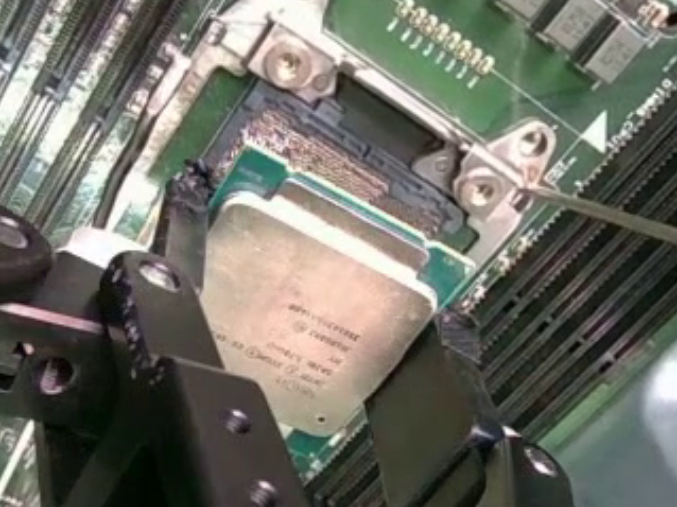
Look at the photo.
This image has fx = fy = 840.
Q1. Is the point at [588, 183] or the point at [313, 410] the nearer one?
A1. the point at [313, 410]

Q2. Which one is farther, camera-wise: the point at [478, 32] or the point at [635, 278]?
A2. the point at [635, 278]

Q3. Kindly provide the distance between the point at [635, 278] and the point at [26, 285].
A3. 13.6 cm

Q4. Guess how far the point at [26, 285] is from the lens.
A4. 10.0 cm

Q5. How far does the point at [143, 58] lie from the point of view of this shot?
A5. 15.6 cm

